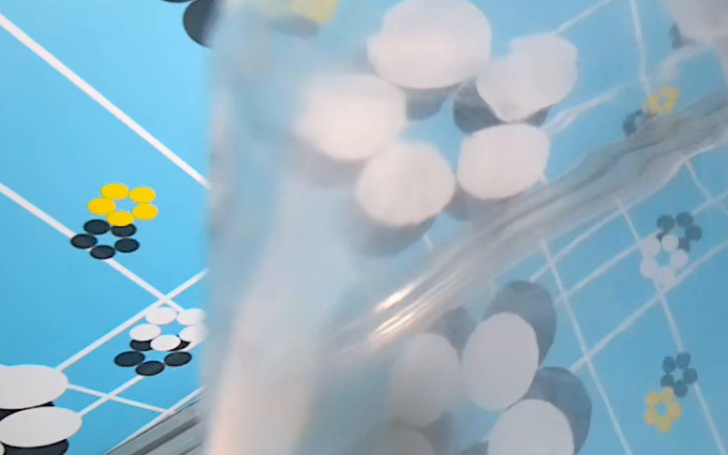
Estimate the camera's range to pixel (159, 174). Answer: approx. 0.502 metres
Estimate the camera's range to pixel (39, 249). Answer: approx. 0.531 metres
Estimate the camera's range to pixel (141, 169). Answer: approx. 0.498 metres
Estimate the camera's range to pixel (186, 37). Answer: approx. 0.435 metres
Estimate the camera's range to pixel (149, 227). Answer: approx. 0.535 metres
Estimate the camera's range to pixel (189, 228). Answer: approx. 0.542 metres
